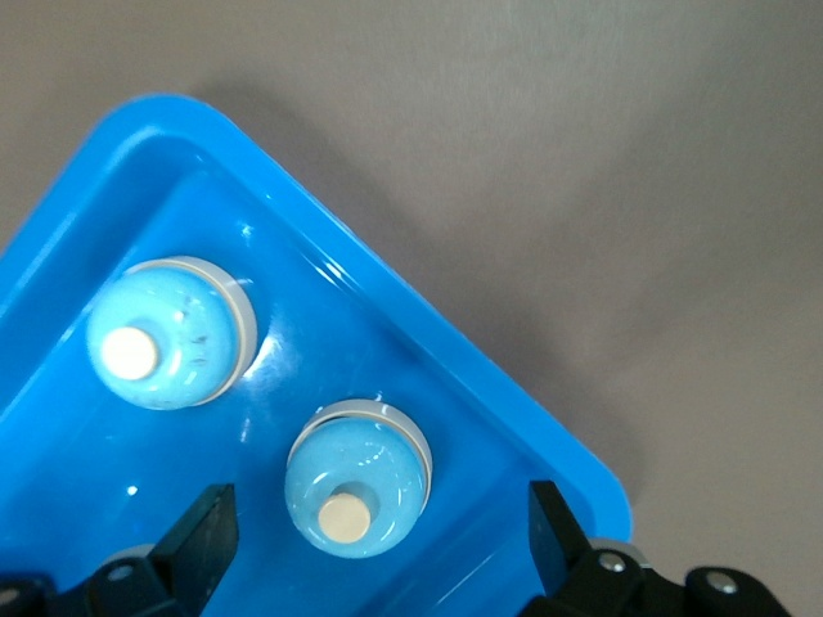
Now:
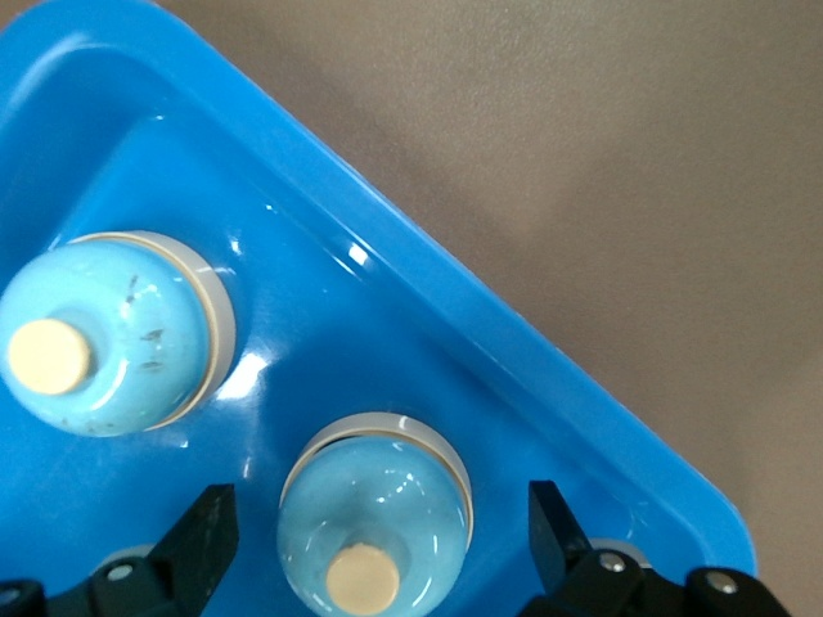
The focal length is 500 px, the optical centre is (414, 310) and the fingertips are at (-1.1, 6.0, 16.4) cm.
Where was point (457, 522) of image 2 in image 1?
[416, 483]
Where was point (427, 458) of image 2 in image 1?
[397, 435]
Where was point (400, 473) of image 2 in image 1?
[376, 446]
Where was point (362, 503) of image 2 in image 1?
[347, 466]
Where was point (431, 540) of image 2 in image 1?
[396, 494]
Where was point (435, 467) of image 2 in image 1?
[402, 442]
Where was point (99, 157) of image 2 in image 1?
[157, 202]
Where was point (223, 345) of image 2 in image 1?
[248, 343]
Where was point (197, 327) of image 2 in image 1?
[230, 332]
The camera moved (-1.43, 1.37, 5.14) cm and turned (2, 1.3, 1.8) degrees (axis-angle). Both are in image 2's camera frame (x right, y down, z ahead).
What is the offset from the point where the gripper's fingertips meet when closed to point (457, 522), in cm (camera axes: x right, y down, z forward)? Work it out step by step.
In image 1: (416, 483)
Lens distortion: small
Corrected for the turn = (416, 483) rotated by (-2, -1.3, -1.8) degrees = (410, 503)
Parallax in x = 410 − 457 = -47 px
Pixels from centre = 410 − 414 = -4 px
Depth = (focal length × move right − pixels from centre × move ahead) / parallax = (500 × (-1.43) − (-4) × 5.14) / (-47) = (-715 − (-20.56)) / (-47) = -694.44 / (-47) = 14.8 cm
Right of the camera = (x − centre x) × depth / focal length = (457 − 414) × 14.8 / 500 = 1.3 cm
Down from the camera = (y − centre y) × depth / focal length = (522 − 310) × 14.8 / 500 = 6.3 cm
From the fingertips = (right, down, depth) − fingertips = (1.3, 6.3, 14.8) − (-1.1, 6.0, 16.4) = (2.4, 0.3, -1.6) cm
Would the fingertips close on that exact spot? maybe
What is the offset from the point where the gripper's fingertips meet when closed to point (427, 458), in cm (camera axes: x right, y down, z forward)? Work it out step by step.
In image 1: (397, 435)
Lens distortion: small
Corrected for the turn = (397, 435) rotated by (-2, -1.3, -1.8) degrees = (390, 454)
Parallax in x = 390 − 427 = -37 px
Pixels from centre = 390 − 414 = -24 px
Depth = (focal length × move right − pixels from centre × move ahead) / parallax = (500 × (-1.43) − (-24) × 5.14) / (-37) = (-715 − (-123.36)) / (-37) = -591.64 / (-37) = 16.0 cm
Right of the camera = (x − centre x) × depth / focal length = (427 − 414) × 16.0 / 500 = 0.4 cm
Down from the camera = (y − centre y) × depth / focal length = (458 − 310) × 16.0 / 500 = 4.7 cm
From the fingertips = (right, down, depth) − fingertips = (0.4, 4.7, 16.0) − (-1.1, 6.0, 16.4) = (1.5, -1.3, -0.4) cm
Would the fingertips close on that exact spot? maybe
